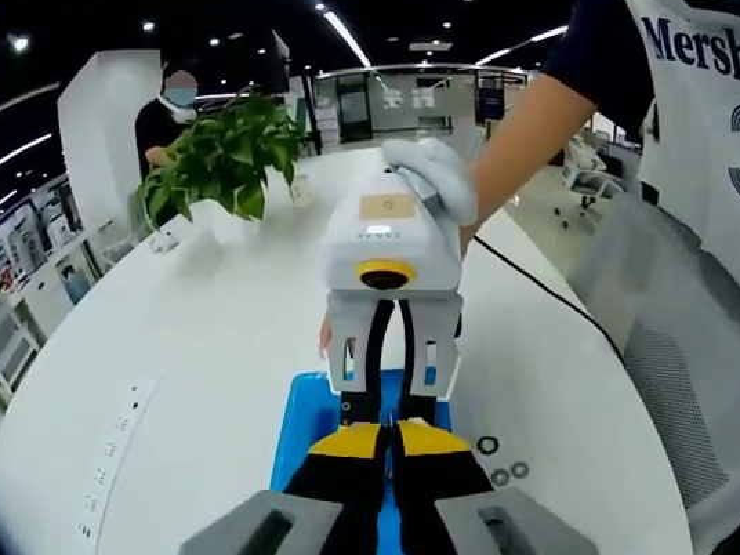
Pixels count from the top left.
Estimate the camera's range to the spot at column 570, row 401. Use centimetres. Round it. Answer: Approximately 21 cm
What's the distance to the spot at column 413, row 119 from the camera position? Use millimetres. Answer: Approximately 5617 mm
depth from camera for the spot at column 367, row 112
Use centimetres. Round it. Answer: Approximately 564 cm
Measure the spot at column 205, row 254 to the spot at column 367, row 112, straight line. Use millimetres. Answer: Approximately 6160 mm
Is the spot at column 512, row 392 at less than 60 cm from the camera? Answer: Yes
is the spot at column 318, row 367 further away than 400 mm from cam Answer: No
